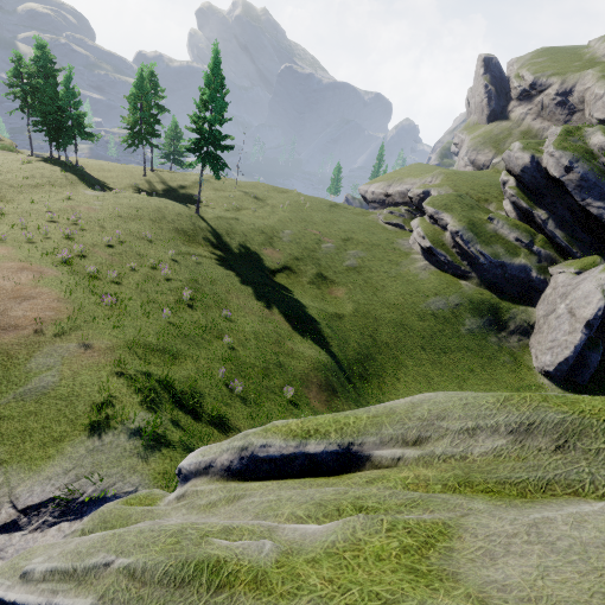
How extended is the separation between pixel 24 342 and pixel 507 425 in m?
16.5

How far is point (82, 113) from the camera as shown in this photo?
138ft

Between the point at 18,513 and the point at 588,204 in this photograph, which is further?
the point at 588,204

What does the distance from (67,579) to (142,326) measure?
15.5 m

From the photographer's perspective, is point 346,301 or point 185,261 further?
point 346,301

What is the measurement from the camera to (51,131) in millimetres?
41980

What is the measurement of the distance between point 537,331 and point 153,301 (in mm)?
30634

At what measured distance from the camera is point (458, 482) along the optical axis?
340cm

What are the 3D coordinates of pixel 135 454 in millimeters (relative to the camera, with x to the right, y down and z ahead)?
(-4671, 4223, 10993)

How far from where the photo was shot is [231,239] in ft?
119

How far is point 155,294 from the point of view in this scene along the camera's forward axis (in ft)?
75.6

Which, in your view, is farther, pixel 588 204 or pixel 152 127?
pixel 152 127

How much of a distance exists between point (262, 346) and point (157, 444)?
461 inches

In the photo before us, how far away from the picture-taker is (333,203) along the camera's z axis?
54.4 m

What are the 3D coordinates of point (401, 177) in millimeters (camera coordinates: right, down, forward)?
(15076, -19203, 56521)

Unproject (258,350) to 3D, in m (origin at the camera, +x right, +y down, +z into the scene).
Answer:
(-2.60, 2.72, 22.38)

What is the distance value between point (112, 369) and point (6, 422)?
3.24m

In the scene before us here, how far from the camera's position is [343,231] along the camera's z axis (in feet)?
144

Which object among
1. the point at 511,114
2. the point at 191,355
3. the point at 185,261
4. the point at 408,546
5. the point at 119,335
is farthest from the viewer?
the point at 511,114

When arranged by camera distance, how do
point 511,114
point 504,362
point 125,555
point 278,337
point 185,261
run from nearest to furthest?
point 125,555, point 278,337, point 185,261, point 504,362, point 511,114

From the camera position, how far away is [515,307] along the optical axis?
3432cm

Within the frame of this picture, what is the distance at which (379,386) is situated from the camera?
26768 mm

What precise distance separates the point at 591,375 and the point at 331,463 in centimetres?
3198
